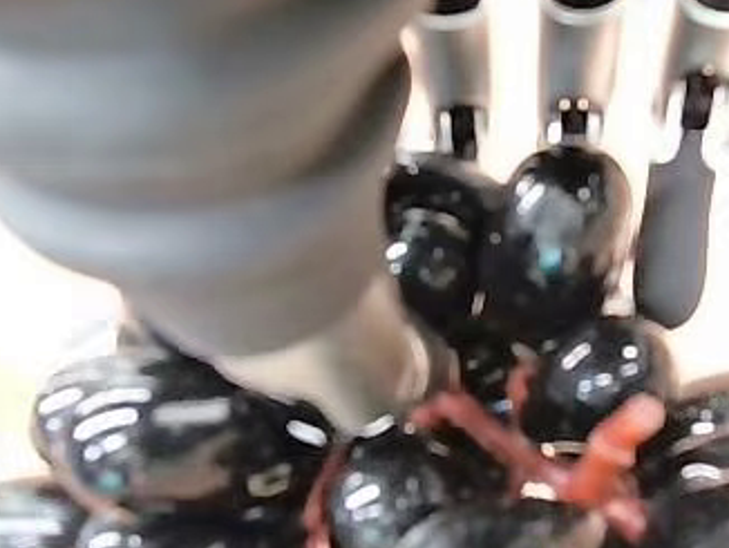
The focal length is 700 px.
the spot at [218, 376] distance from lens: 8.2 centimeters.
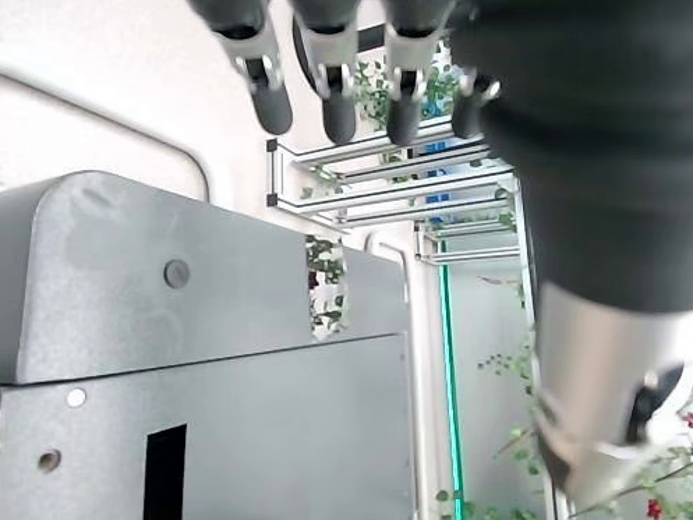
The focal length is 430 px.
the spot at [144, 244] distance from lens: 34.9 centimeters.
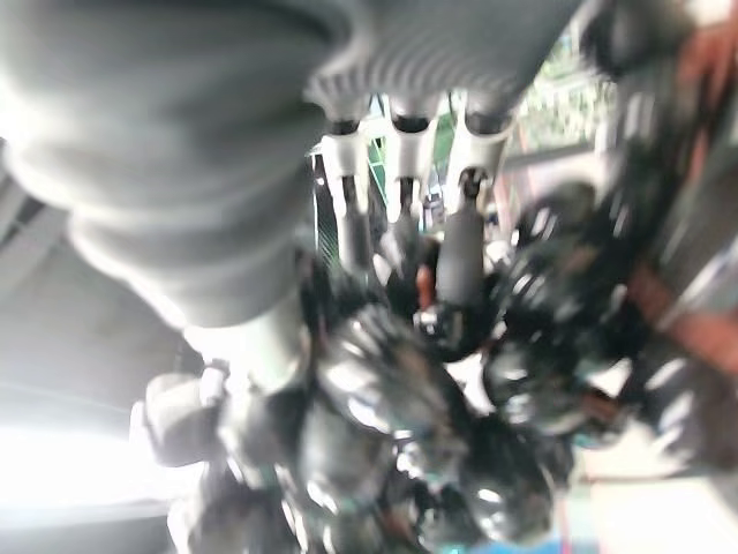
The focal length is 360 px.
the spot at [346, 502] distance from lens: 9.9 centimeters.
